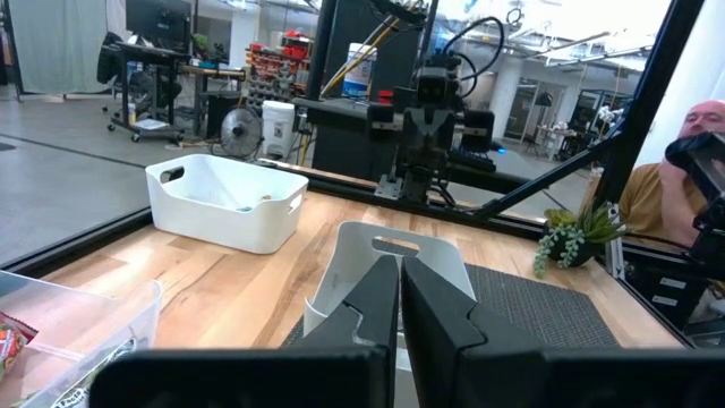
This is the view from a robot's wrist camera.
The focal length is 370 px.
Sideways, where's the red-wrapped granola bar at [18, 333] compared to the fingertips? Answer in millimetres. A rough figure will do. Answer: Left 285 mm
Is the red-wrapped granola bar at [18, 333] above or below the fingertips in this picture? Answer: Below
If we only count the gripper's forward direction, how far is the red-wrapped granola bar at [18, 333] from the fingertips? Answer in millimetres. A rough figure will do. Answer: 138 mm
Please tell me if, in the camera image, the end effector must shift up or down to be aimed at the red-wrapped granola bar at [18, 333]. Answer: Down
